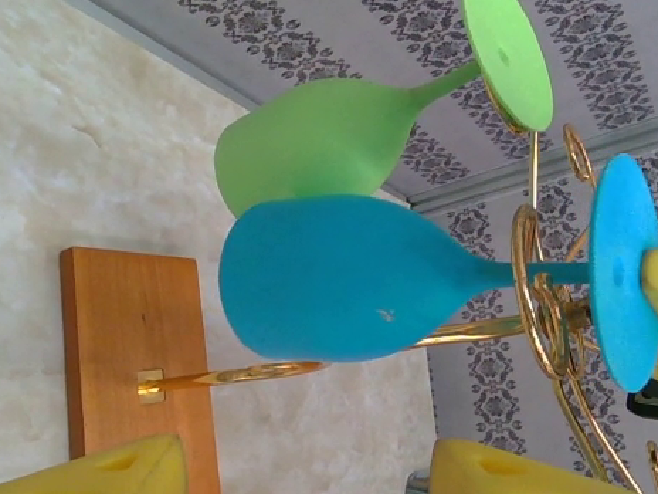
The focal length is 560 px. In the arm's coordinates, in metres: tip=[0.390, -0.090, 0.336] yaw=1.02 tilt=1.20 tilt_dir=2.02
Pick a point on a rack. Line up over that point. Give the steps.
Rack: at (129, 327)
Spot straight below the gripper: left of the picture
Offset right in the picture ~ 0.166 m
Offset up in the picture ~ 0.129 m
Picture right, in the arm's axes = (cos(yaw), sin(yaw)) = (cos(1.02), sin(1.02)) = (0.523, 0.852)
Picture up, in the arm's axes = (-sin(yaw), cos(yaw)) = (-0.852, 0.523)
Move = offset right * picture right + offset up * picture up = 0.166 * (0.523, 0.852) + 0.129 * (-0.852, 0.523) = (-0.023, 0.209) m
Goal = tip + move = (0.390, -0.090) + (-0.023, 0.209) = (0.367, 0.119) m
Length of the move = sqrt((-0.023)**2 + 0.209**2) = 0.210 m
Already lined up (within 0.02 m)? 0.210 >= 0.02, so no
